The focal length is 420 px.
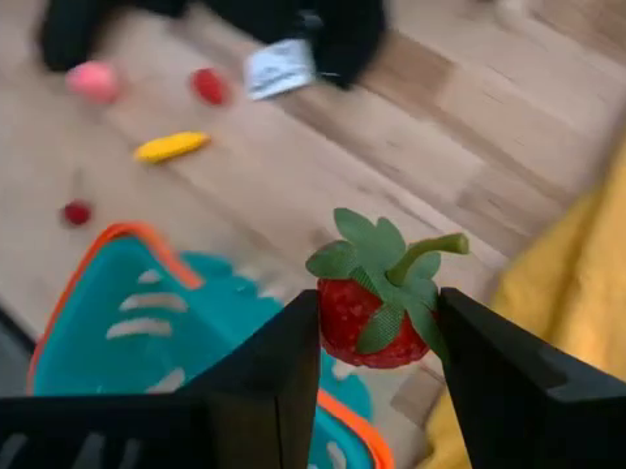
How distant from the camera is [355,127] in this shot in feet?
0.989

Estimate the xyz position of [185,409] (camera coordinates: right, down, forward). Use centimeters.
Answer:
(-1.1, 1.5, 3.6)

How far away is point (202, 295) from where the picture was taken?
0.244 meters

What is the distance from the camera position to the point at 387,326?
94 mm

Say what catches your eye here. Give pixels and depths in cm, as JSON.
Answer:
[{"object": "toy strawberry", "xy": [376, 313], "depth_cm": 9.5}]

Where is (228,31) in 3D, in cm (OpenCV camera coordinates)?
(-6.6, -16.0, 33.8)

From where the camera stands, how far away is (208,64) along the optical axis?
347mm

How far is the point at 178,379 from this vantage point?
0.367 metres

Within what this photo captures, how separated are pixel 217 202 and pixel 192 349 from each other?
0.411 ft

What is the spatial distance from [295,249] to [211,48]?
0.576ft

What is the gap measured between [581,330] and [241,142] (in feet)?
0.875

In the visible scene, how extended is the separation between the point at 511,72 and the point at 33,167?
1.420 feet

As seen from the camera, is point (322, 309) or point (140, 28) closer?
point (322, 309)

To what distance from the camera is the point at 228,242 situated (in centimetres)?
34.5

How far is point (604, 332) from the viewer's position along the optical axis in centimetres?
22.5

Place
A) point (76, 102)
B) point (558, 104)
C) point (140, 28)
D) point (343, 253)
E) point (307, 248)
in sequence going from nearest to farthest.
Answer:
point (343, 253), point (558, 104), point (307, 248), point (140, 28), point (76, 102)

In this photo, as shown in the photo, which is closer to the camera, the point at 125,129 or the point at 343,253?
the point at 343,253

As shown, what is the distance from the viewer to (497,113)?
0.868 feet
